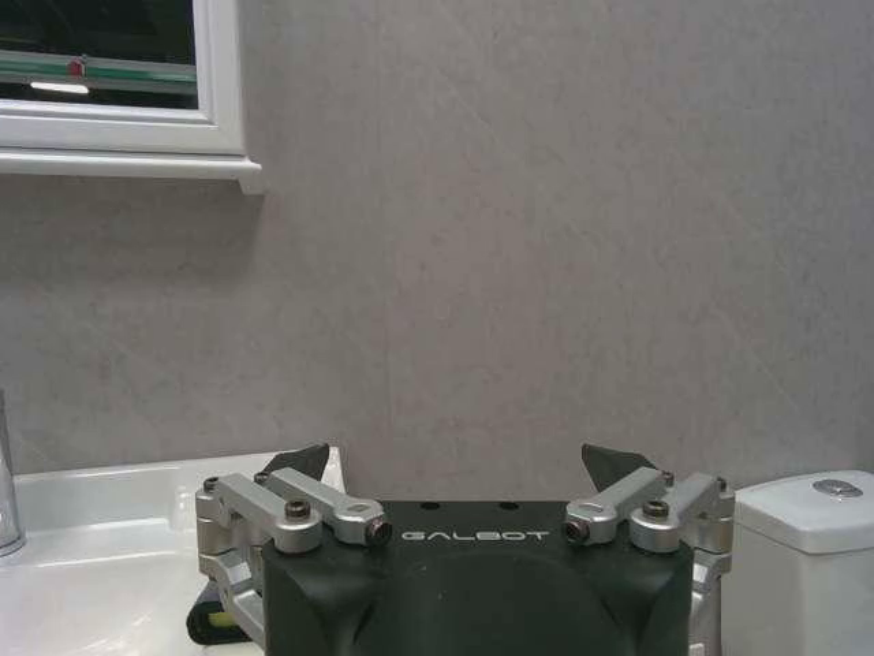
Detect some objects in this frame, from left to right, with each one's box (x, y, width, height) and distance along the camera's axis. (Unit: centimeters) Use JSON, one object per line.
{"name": "white ceramic sink", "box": [0, 454, 273, 202], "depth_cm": 60.2}
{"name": "white toilet tank", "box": [724, 472, 150, 184], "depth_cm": 81.0}

